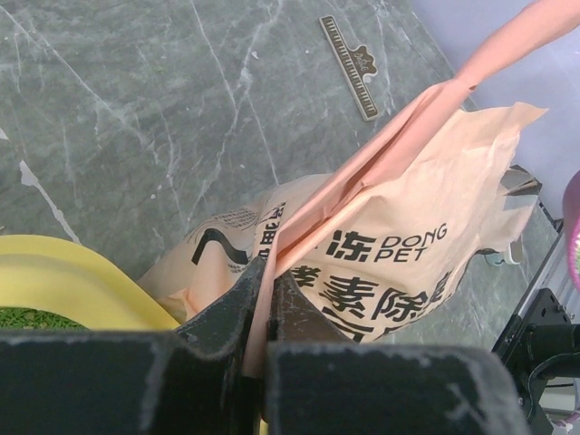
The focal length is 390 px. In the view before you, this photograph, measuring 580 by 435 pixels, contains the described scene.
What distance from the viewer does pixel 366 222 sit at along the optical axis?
0.423ft

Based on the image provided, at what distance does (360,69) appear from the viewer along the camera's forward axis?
50.2 cm

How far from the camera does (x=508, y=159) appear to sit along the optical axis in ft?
0.524

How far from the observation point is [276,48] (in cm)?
45.6

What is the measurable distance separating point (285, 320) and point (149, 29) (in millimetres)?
386

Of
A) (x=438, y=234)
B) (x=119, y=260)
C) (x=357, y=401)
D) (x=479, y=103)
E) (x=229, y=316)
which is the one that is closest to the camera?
(x=357, y=401)

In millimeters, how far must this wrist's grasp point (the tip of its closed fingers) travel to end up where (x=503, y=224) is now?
119

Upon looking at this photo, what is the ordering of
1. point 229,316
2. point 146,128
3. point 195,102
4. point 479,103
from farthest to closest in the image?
point 479,103, point 195,102, point 146,128, point 229,316

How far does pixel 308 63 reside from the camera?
0.475m

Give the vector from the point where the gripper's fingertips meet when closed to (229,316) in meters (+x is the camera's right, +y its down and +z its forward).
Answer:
(-0.007, 0.004, -0.060)

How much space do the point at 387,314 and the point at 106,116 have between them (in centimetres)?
28.9

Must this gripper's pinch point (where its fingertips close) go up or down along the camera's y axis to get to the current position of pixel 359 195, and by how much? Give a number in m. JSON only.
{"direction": "up", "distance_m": 0.025}

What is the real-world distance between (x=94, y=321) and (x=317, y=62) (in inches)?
16.33

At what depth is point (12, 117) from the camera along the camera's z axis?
299 millimetres

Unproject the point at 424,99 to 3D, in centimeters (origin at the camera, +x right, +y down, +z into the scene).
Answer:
(4.1, -3.6, 11.9)

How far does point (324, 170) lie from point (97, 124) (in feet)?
0.755

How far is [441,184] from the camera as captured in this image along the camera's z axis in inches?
5.40

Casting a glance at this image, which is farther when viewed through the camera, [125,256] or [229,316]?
[125,256]

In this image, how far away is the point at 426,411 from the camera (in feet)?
0.099

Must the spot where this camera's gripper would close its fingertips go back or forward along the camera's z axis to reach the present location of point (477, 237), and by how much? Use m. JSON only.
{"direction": "forward", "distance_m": 0.029}

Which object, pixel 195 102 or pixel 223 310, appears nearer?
pixel 223 310

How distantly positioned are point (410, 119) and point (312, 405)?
104 mm

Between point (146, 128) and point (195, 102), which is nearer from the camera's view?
point (146, 128)

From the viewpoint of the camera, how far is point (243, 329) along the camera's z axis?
0.266 ft

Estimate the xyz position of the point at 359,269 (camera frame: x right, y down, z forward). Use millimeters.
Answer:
(26, 20, 148)

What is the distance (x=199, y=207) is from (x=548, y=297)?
51.3 centimetres

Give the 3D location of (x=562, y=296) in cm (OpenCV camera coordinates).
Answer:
(41.2, 12.0, 58.8)
